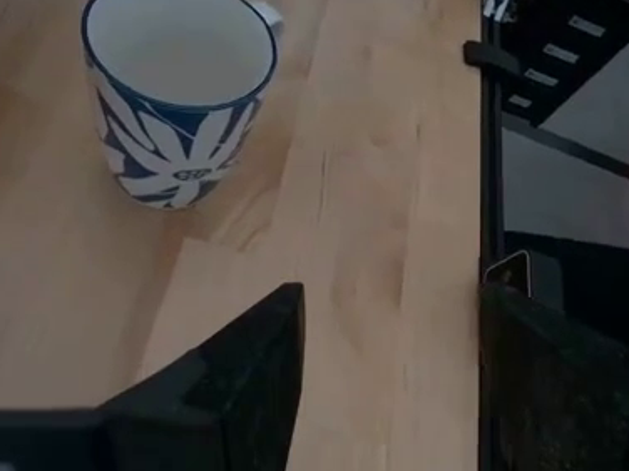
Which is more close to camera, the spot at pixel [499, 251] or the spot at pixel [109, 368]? the spot at pixel [109, 368]
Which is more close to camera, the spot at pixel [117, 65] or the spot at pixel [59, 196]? the spot at pixel [117, 65]
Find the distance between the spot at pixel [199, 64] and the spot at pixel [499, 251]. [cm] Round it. roughly 25 cm
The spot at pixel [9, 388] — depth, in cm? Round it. roughly 26 cm
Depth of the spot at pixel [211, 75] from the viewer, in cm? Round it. roughly 27 cm
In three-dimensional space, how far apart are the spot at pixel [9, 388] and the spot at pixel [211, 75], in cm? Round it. roughly 17 cm
